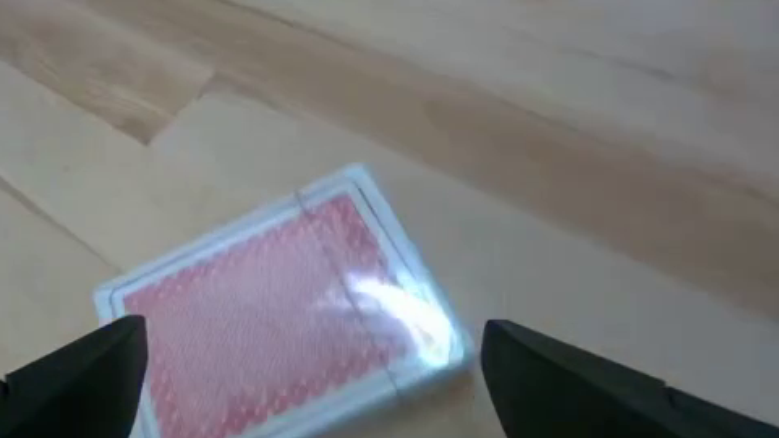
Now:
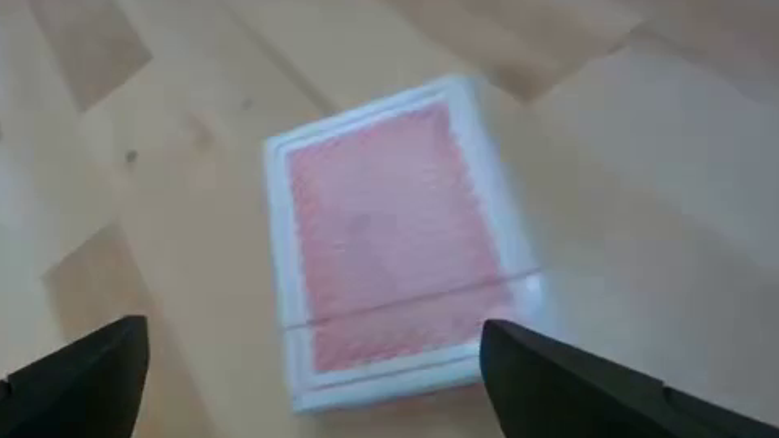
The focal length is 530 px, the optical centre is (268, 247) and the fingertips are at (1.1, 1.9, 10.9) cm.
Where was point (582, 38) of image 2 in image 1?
[179, 87]
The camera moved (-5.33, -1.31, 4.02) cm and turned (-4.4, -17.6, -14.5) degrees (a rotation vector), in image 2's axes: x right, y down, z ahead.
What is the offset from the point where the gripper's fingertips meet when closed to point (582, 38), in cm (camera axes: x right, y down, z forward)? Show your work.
Match in image 1: (179, 87)
Lens distortion: small
Without the rotation = (179, 87) rotated by (4.4, 17.6, 14.5) degrees = (391, 43)
Shift in x = 391 - 582 = -191 px
Pixels from centre = 391 - 268 = 123 px
Depth = (focal length * move right - pixels from centre * move ahead) / shift = (530 * (-5.33) - 123 * 4.02) / (-191) = (-2824.9 - 494.46) / (-191) = -3319.36 / (-191) = 17.4 cm
Right of the camera ≈ 10.5 cm
Down from the camera ≈ -6.9 cm
Offset = (right, down, depth) - fingertips = (10.5, -6.9, 17.4) - (1.1, 1.9, 10.9) = (9.4, -8.8, 6.5) cm
Is that point where the fingertips would close? no
